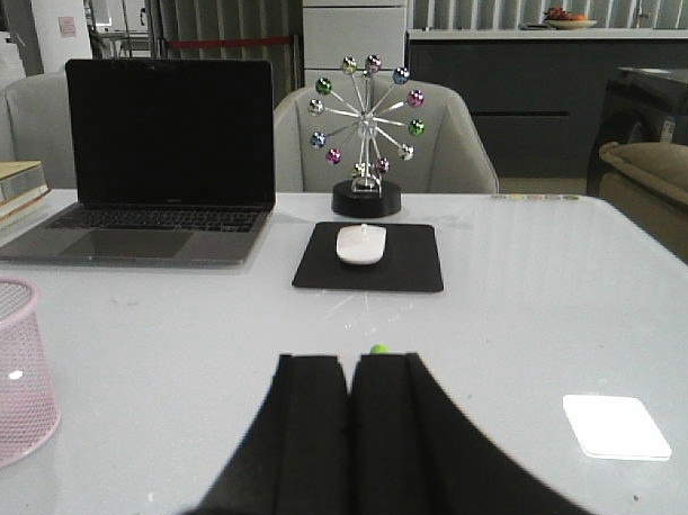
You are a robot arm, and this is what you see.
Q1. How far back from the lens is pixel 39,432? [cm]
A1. Around 37.7 cm.

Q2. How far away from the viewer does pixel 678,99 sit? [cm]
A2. It's roughly 172.0 cm from the lens.

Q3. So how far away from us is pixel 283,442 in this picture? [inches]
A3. The camera is 3.5 in from pixel 283,442.

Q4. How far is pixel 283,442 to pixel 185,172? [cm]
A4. They're about 79.0 cm apart.

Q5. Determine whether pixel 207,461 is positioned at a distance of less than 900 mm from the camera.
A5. yes

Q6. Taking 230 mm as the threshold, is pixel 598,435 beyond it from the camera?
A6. yes

